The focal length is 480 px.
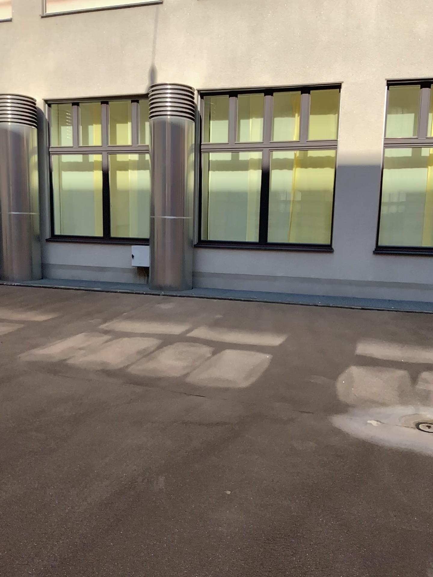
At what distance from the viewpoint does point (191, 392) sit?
13.3 ft

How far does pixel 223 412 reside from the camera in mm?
3668

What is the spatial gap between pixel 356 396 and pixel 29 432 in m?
2.56

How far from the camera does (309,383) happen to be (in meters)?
4.33

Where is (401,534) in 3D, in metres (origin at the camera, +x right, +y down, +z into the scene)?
(0.87, 1.17, 2.28)

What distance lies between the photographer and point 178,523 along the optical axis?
2.31 m

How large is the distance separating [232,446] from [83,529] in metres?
1.15

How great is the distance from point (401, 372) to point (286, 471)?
2.20 metres

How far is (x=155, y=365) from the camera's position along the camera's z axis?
4680 mm

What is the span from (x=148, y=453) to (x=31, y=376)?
1.78 m

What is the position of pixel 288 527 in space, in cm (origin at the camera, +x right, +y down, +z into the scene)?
(34, 115, 230)

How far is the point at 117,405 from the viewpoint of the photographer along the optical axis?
369 cm

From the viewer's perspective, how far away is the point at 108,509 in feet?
7.83

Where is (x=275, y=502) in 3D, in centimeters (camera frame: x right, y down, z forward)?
(30, 112, 250)

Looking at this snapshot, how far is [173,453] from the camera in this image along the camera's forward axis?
2.99 metres

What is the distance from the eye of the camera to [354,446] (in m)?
3.21
